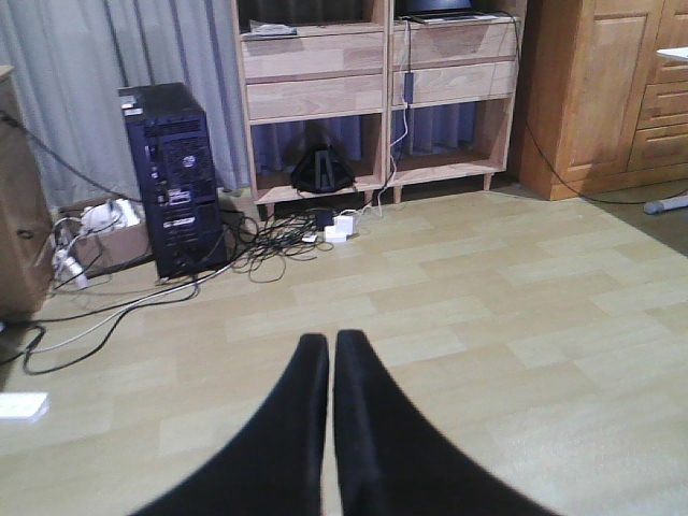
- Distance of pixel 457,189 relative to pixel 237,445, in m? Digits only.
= 2.565
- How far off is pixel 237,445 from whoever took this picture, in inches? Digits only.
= 3.0
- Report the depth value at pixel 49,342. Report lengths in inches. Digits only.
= 63.9
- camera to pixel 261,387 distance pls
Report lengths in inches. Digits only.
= 55.6
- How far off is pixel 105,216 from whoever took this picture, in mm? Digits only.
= 1983
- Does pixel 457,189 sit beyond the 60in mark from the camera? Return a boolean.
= True
